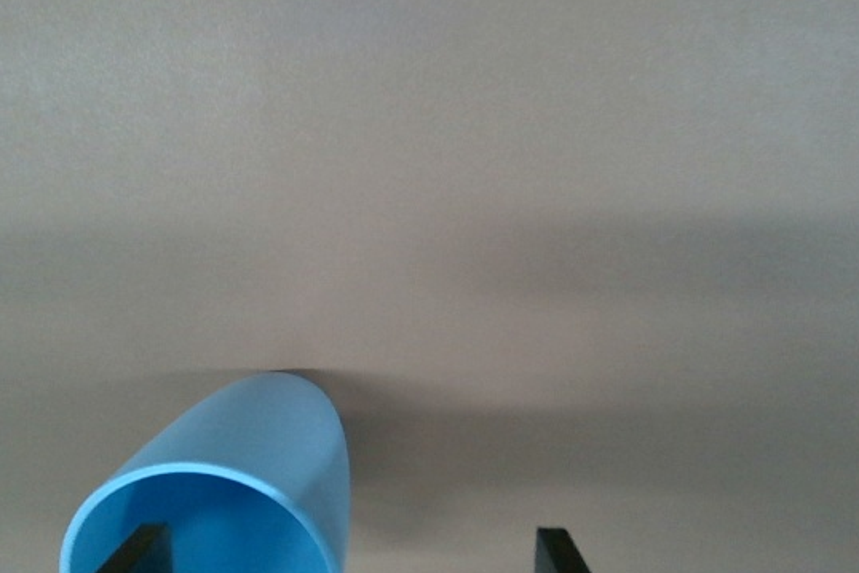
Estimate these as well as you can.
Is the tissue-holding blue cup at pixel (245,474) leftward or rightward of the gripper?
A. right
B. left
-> B
